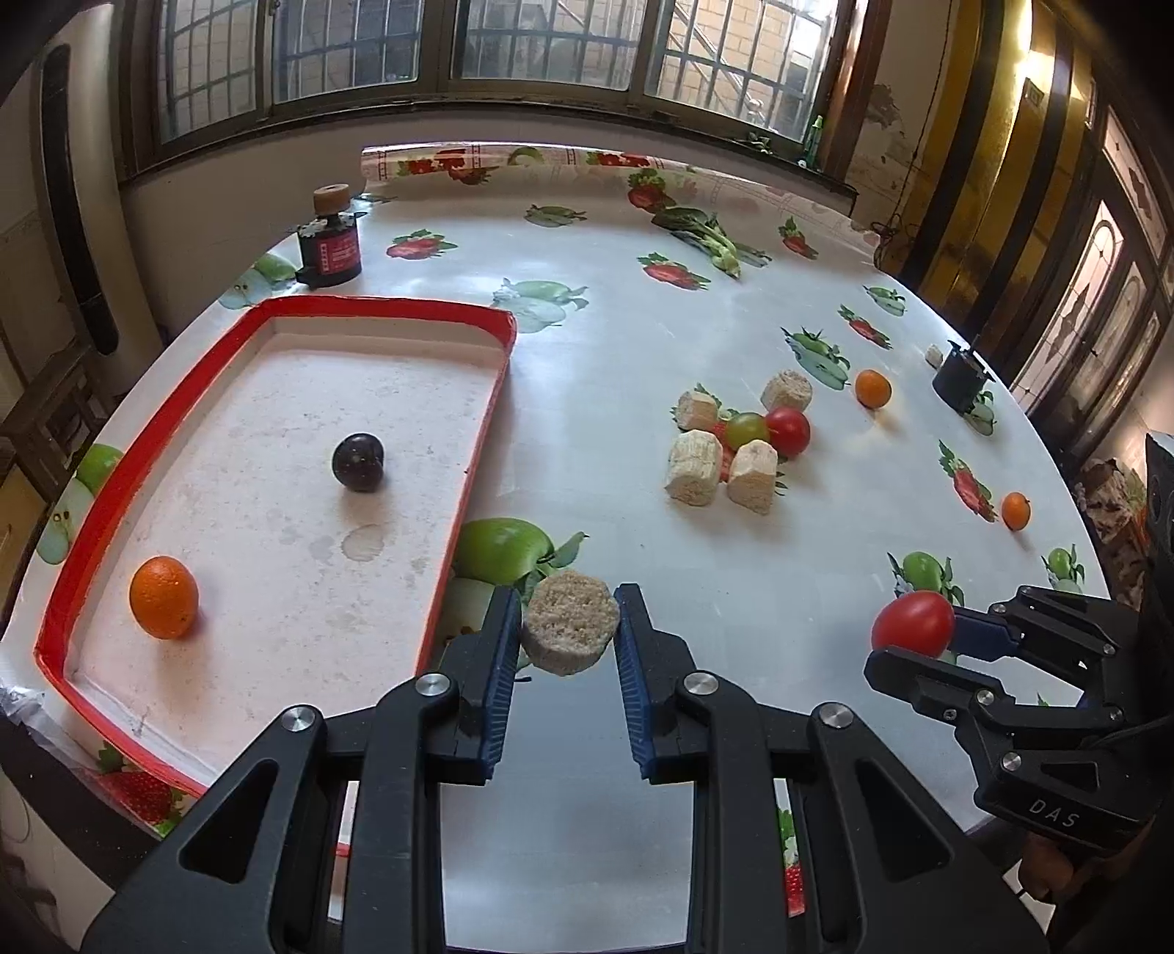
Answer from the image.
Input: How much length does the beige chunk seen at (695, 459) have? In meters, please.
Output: 0.040 metres
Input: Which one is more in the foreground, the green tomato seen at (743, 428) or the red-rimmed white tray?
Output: the red-rimmed white tray
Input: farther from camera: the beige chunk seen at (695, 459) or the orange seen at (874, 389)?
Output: the orange
